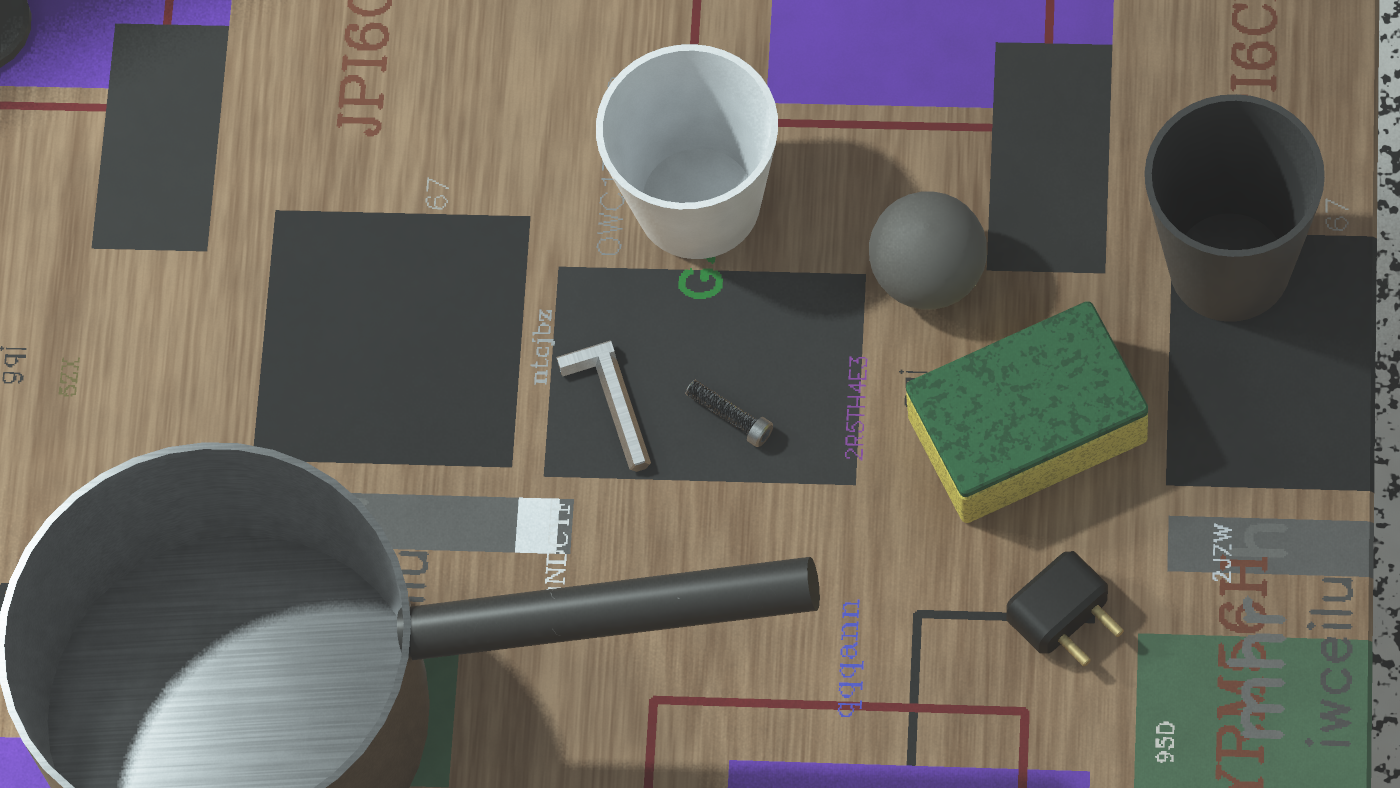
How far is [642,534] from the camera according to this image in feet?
8.04

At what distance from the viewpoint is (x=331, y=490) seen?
7.782ft

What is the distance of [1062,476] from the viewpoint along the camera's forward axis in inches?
96.17

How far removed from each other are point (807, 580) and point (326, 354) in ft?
0.96

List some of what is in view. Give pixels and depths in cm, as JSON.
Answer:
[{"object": "ball", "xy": [928, 250], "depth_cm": 244.2}, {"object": "sponge", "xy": [1027, 411], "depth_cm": 242.3}]

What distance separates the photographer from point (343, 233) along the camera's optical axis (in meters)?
2.52

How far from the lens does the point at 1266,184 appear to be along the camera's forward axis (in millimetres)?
2458

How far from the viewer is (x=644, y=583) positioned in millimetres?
2323

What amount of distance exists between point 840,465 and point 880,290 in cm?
8.3

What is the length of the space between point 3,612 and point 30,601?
0.03m

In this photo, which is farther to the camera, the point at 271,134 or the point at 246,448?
the point at 271,134

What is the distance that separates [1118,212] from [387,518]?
0.34m

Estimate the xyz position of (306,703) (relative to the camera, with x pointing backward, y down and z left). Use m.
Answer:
(-2.427, 0.131, 0.166)

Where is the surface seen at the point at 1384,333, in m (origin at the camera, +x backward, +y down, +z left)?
(-3.359, -0.035, -0.400)

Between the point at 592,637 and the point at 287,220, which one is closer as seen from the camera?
the point at 592,637

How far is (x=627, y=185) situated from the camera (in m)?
2.43

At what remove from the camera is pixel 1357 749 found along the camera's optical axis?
94.22 inches

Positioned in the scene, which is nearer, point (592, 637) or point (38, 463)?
point (592, 637)
